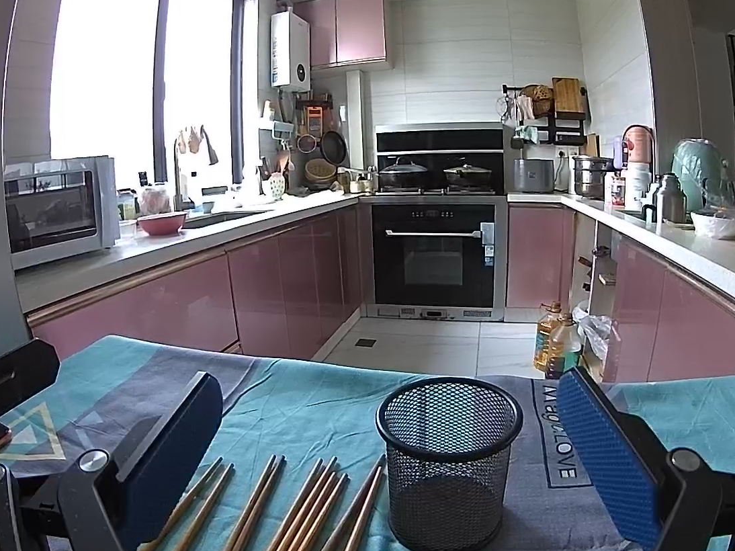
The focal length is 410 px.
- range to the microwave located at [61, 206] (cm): 76.6
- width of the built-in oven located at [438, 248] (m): 0.806
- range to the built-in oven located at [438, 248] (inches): 98.5
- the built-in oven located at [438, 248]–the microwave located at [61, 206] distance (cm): 205.6
